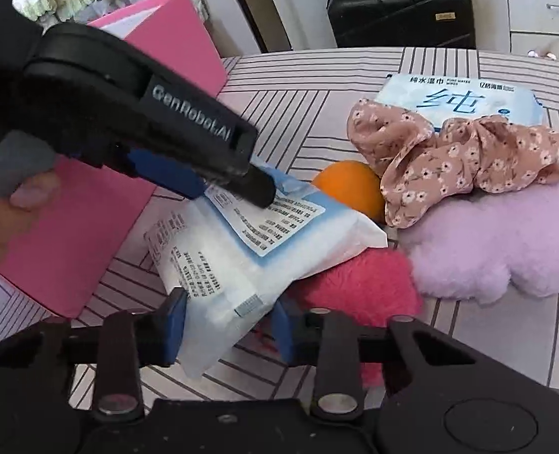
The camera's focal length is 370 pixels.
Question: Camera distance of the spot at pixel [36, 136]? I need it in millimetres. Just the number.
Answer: 120

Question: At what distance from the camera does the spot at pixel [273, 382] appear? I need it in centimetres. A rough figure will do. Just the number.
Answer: 17

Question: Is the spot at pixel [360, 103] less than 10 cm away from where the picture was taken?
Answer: No.

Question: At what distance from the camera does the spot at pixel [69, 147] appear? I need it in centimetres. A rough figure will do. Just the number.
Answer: 13

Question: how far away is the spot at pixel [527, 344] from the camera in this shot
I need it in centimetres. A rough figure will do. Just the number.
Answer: 14

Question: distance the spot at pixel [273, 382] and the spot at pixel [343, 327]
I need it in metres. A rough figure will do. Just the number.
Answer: 0.10

